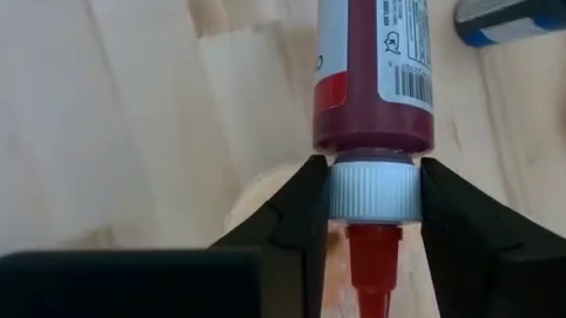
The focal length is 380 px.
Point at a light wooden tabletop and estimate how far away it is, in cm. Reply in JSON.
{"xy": [101, 72], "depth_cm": 18.7}
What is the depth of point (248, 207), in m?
0.182
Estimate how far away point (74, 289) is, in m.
0.036
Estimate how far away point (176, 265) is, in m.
0.035
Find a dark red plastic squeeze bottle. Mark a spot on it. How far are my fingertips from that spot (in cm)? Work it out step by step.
Where the fingertips would meet: pixel (374, 173), depth ≈ 10.9 cm
Dark red plastic squeeze bottle: pixel (371, 25), depth ≈ 10.3 cm
Forward = object depth − fingertip depth = 10.3 − 10.9 = -0.6 cm
Right of the fingertips ≈ -0.1 cm
Down from the fingertips ≈ -4.1 cm
Total distance = √(forward² + right² + down²) = √((-0.6)² + (-0.1)² + (-4.1)²) = 4.1 cm
